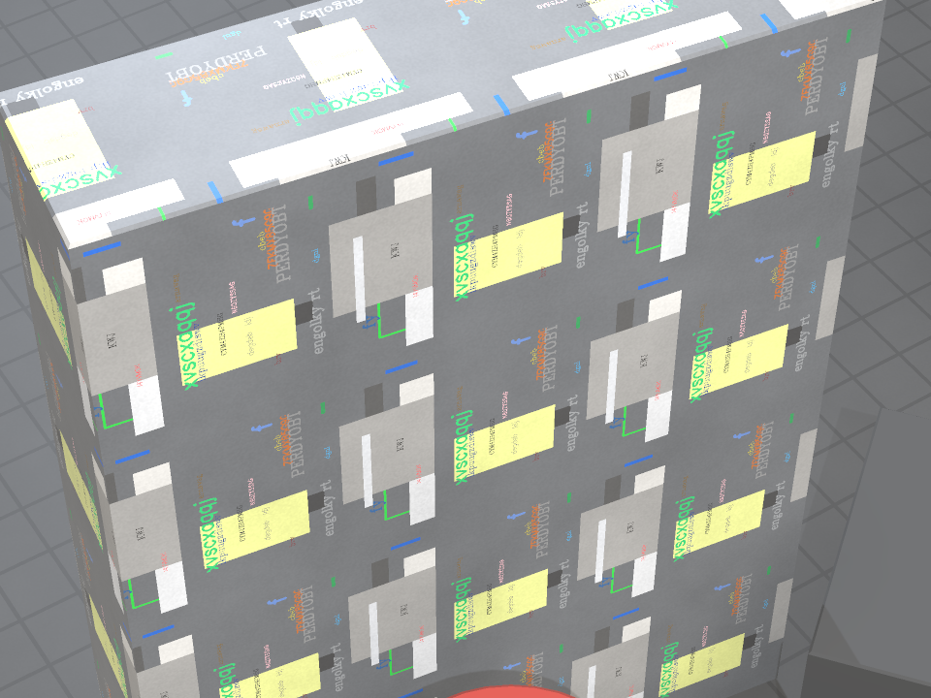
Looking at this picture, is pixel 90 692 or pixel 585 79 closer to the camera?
pixel 585 79

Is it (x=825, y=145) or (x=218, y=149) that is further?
(x=825, y=145)

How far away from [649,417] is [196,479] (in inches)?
5.26

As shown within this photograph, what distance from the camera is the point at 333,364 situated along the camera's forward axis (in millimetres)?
609

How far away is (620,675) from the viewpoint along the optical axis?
0.768 metres

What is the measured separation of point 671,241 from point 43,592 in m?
0.300

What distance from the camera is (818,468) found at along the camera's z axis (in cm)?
87.3

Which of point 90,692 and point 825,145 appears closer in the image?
point 825,145

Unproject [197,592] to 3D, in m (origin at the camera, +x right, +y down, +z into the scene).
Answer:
(-0.070, 0.063, 0.649)

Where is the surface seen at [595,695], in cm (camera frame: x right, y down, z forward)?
(4.0, 10.7, 77.0)

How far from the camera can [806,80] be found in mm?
612

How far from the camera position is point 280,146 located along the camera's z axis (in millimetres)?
567

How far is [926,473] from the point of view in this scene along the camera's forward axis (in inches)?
31.05

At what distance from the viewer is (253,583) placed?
0.656m

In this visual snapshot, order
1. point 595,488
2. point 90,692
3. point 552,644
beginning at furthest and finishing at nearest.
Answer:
point 90,692
point 552,644
point 595,488

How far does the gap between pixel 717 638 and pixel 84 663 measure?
0.206m

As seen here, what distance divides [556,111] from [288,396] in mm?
98

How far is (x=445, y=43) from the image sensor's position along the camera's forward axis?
1.940ft

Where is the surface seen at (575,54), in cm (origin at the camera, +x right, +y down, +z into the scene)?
(2.6, -6.9, 58.9)

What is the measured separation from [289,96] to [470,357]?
9.0cm

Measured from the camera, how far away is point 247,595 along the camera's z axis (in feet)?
2.162

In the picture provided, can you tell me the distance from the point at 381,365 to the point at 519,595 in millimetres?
122

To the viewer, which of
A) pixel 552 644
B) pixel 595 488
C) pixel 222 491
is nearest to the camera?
pixel 222 491
